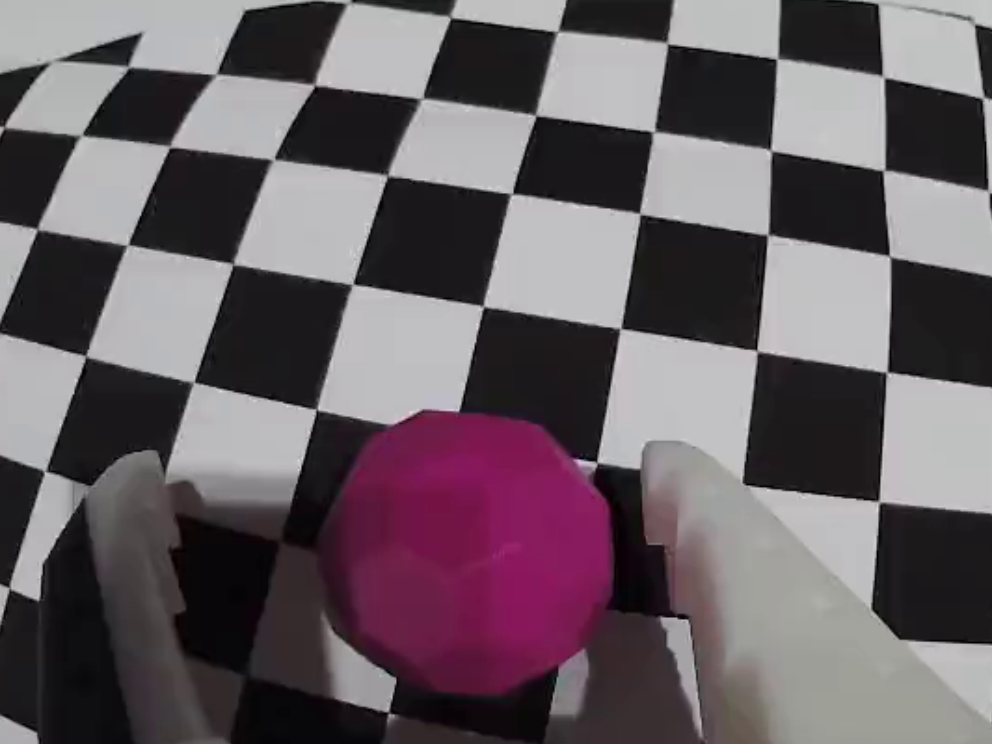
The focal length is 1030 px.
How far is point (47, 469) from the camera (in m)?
0.135
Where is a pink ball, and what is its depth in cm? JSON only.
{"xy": [471, 545], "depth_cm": 10.1}
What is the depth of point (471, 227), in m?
0.156
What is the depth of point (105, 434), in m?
0.139
